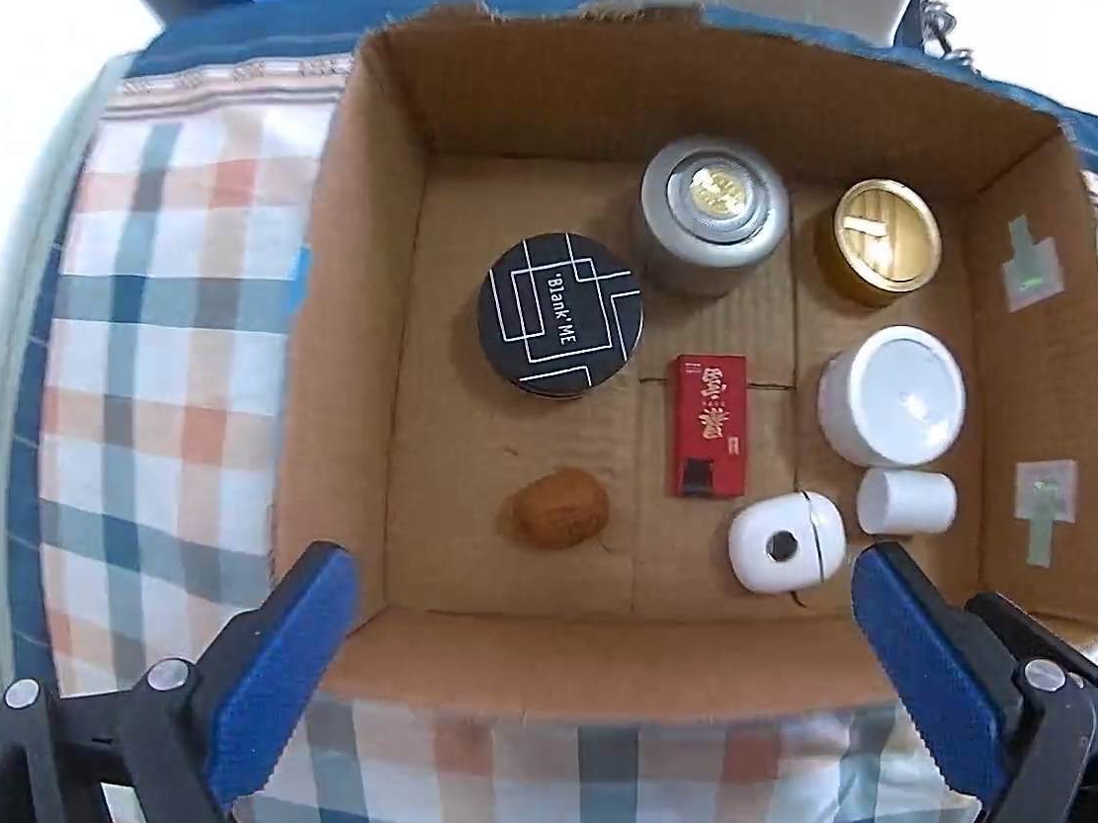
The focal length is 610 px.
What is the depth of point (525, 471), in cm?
28.0
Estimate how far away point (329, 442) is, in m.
0.207
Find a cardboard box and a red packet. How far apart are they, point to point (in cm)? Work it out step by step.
Cardboard box: at (479, 132), depth ~ 28.7 cm
Red packet: at (710, 386), depth ~ 28.7 cm
Gap in the image plane ~ 17.1 cm
Depth gap = 28.7 - 28.7 = 0.0 cm
Straight-line distance = sqrt(gap in the image plane**2 + depth gap**2) = sqrt(17.1**2 + 0.0**2) = 17.1 cm
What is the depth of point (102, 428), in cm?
27.0
